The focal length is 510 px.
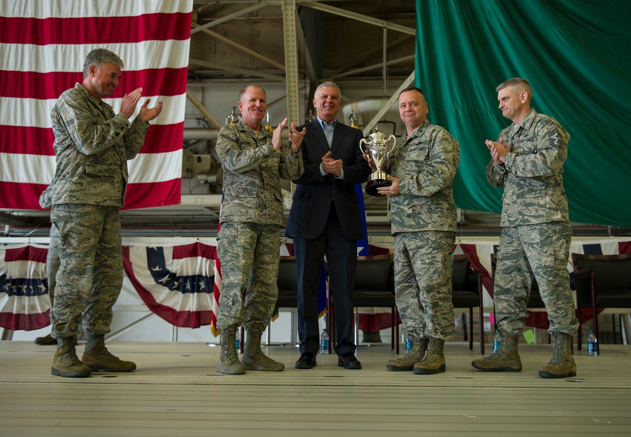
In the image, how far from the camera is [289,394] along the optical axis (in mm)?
1972

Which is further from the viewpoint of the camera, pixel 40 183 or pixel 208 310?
pixel 208 310

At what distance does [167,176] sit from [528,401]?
4139 millimetres

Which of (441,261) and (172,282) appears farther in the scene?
(172,282)

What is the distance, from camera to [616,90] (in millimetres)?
4859

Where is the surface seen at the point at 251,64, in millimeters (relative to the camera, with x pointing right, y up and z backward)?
(-1330, 3185, -10531)

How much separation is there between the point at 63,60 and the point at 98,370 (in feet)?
12.7

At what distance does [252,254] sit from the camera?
275 centimetres

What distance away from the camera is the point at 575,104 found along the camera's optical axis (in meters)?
4.89

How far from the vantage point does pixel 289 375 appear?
2502 mm

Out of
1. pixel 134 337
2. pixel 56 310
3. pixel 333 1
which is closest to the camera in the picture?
pixel 56 310

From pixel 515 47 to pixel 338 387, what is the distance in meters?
4.16

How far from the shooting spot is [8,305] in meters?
6.04

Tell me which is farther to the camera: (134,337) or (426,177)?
(134,337)

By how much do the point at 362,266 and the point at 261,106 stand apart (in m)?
2.30

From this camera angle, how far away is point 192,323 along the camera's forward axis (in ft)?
20.7

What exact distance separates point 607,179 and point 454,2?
2271 mm

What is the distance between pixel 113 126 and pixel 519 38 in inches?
160

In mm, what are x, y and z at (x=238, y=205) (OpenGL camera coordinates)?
(-415, 71, -2744)

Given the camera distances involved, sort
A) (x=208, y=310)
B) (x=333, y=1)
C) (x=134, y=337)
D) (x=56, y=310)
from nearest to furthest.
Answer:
(x=56, y=310) < (x=208, y=310) < (x=333, y=1) < (x=134, y=337)

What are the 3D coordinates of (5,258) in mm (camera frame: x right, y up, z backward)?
(-3817, -488, -6262)

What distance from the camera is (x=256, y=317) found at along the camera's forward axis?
9.13ft

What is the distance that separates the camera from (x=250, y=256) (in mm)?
2730
